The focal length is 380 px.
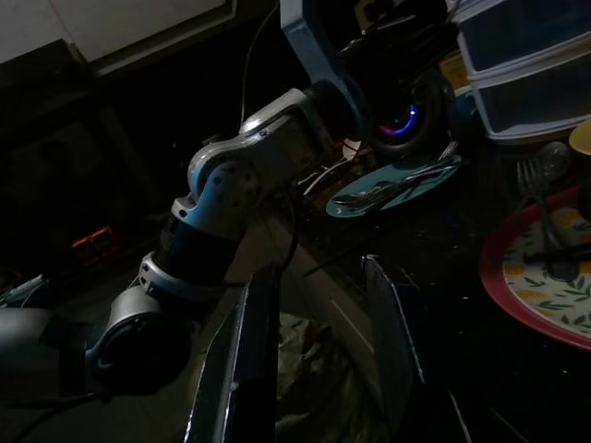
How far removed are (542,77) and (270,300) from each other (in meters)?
0.529

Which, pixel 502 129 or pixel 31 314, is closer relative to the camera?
pixel 31 314

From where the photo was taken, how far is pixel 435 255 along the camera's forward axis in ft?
1.202

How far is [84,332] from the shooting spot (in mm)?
287

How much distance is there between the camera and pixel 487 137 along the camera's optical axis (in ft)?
1.992

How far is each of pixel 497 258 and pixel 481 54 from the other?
1.133 ft

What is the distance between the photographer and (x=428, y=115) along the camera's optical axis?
1.880ft

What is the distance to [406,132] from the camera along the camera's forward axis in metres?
0.604

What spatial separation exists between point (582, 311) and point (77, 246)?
116.3 centimetres

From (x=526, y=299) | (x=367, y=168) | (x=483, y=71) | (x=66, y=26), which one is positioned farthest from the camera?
(x=66, y=26)

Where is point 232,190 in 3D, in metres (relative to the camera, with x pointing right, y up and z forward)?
(-0.047, 0.016, 0.271)

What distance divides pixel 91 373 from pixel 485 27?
582mm

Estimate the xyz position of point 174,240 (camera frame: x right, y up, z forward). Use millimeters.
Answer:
(-93, -21, 281)

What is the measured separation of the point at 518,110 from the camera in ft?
1.673

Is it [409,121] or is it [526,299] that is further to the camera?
[409,121]

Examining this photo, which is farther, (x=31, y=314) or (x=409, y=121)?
(x=409, y=121)

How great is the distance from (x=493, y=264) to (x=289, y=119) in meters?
0.198

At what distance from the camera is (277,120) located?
0.915ft

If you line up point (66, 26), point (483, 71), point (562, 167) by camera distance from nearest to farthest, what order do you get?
1. point (562, 167)
2. point (483, 71)
3. point (66, 26)

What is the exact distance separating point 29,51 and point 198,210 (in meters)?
1.051

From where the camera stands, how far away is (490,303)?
0.902 feet

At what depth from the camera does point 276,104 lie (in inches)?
11.37

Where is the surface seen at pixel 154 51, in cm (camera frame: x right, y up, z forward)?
(-43.5, 49.7, 113.7)
